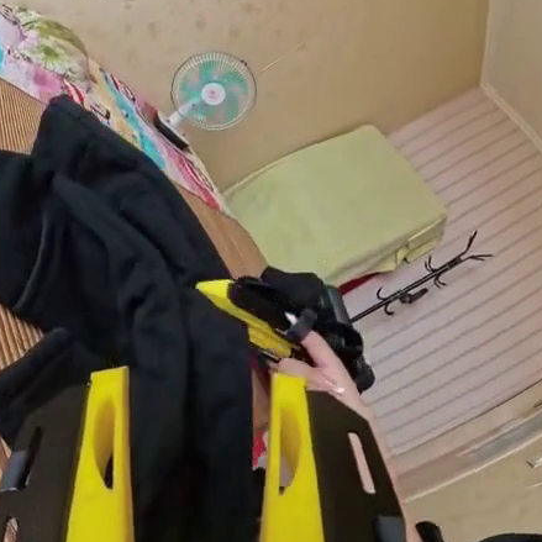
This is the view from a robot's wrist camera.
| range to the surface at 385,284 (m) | 2.32 |
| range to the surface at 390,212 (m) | 2.12 |
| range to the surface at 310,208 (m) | 2.20 |
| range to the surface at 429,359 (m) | 2.18 |
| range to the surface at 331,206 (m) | 2.18 |
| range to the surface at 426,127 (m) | 2.59 |
